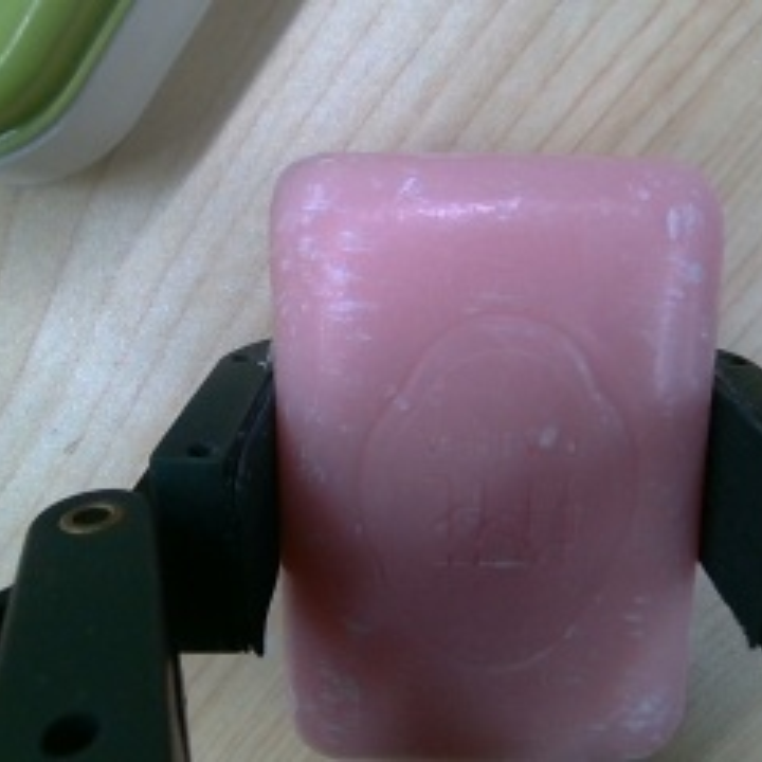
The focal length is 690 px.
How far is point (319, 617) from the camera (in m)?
0.075
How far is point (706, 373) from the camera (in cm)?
7.1
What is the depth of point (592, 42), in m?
0.106
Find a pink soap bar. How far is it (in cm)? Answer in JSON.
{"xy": [496, 280], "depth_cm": 6.5}
